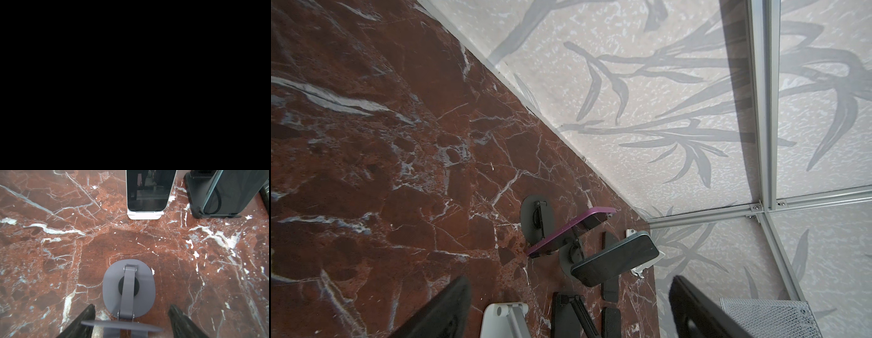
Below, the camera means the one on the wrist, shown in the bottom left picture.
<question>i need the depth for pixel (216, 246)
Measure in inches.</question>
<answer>Estimated at 6.8 inches.</answer>
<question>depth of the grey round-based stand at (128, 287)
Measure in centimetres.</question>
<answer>Roughly 12.9 centimetres from the viewpoint.</answer>
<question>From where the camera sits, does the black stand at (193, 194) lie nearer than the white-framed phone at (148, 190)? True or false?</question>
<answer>false</answer>
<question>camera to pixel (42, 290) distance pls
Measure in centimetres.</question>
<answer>Estimated at 15.1 centimetres.</answer>
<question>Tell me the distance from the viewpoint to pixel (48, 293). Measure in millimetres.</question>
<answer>About 149 millimetres from the camera.</answer>
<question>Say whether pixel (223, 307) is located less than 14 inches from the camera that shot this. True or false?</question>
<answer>true</answer>
